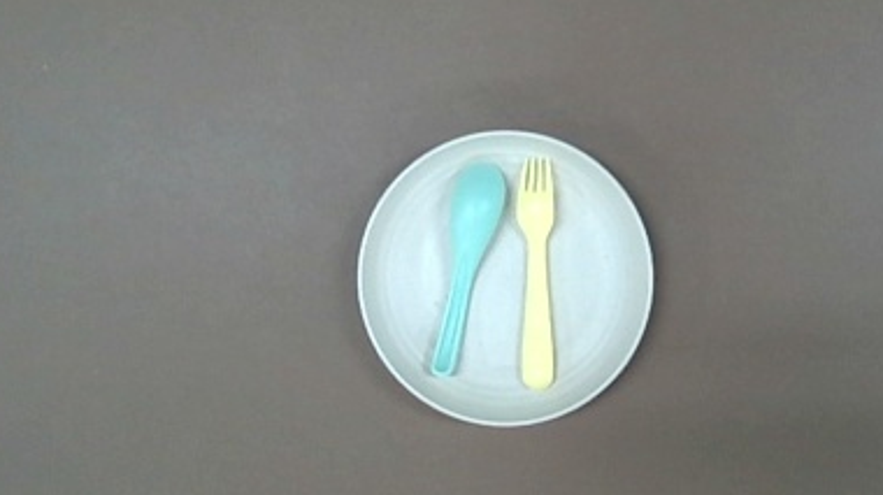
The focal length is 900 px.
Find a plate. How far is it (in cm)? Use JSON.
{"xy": [600, 240], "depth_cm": 62.0}
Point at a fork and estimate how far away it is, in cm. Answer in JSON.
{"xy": [537, 182], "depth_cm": 61.5}
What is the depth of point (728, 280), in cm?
62.4
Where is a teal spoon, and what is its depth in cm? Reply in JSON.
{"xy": [482, 191], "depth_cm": 60.8}
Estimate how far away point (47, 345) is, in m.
0.63
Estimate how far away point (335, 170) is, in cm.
62.5
